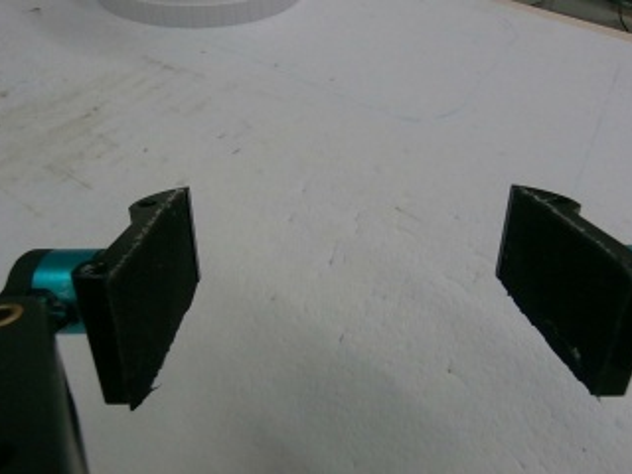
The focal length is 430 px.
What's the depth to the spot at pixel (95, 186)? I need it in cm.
That's 19.1 cm.

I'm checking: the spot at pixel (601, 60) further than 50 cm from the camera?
No.

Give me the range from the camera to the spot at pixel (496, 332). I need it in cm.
Depth: 15.3 cm.

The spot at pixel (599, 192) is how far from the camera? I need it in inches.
Around 8.1 in.

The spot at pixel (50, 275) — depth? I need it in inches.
Estimated at 3.1 in.

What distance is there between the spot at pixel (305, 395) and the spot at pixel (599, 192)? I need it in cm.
Looks like 17.1 cm.

